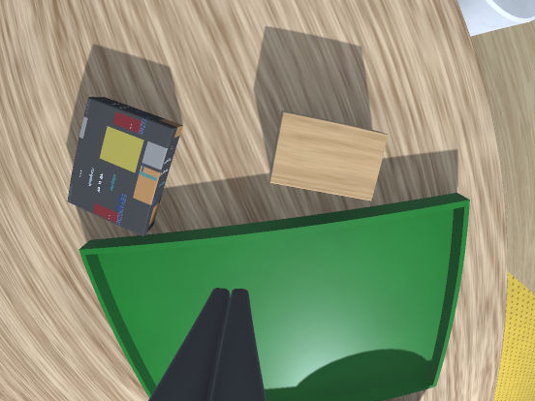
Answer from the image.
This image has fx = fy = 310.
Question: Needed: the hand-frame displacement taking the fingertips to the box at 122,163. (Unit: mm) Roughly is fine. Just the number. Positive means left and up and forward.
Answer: +80, +43, +79

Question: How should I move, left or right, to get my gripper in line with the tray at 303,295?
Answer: right

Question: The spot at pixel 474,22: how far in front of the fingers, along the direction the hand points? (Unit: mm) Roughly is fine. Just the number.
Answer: 121

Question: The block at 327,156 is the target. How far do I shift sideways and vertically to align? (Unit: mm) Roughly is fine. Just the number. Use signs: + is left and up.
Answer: -48, +47

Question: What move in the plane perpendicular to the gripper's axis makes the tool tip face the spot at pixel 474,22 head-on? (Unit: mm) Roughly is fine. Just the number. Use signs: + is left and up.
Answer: -184, +156

